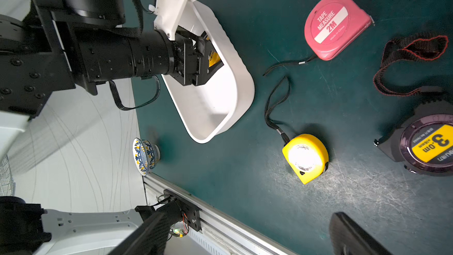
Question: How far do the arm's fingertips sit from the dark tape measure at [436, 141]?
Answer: ~17.8 cm.

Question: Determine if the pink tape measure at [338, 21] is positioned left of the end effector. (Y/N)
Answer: N.

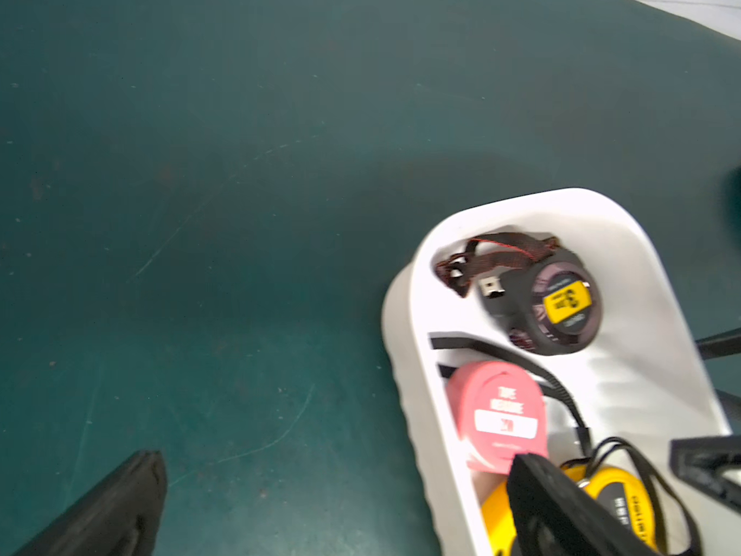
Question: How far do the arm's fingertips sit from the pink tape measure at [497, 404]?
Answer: ~13.0 cm.

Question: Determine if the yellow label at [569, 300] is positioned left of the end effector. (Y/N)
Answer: N.

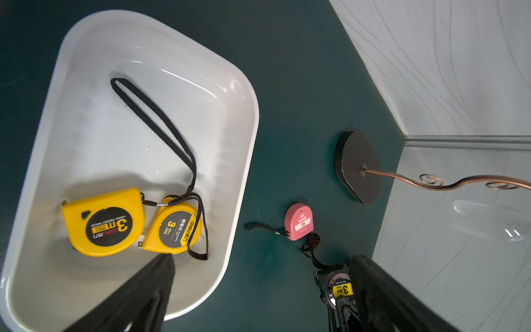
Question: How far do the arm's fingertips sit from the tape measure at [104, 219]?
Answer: ~16.6 cm.

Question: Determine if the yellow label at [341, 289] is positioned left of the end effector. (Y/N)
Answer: N.

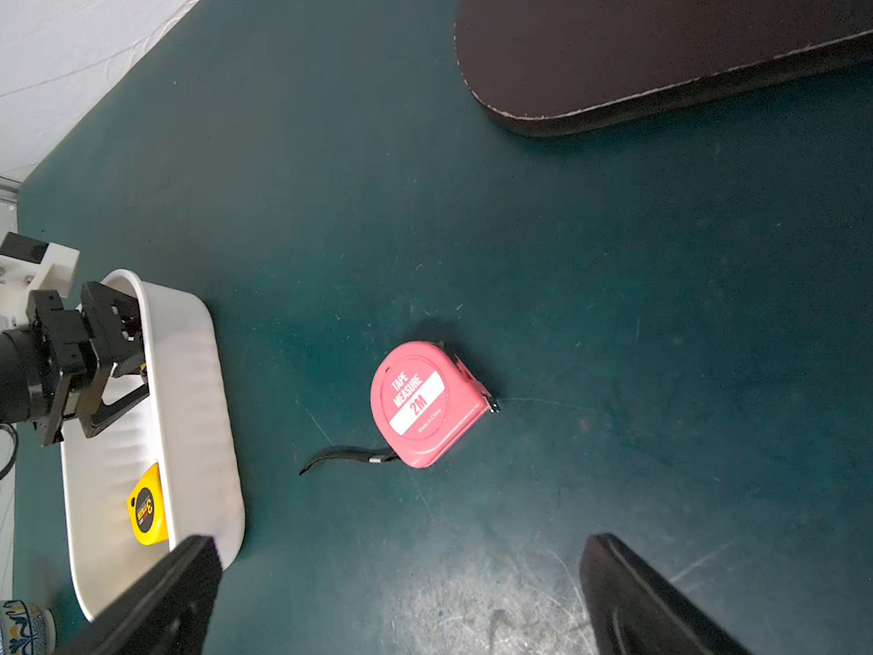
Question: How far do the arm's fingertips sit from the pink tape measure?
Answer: ~12.0 cm.

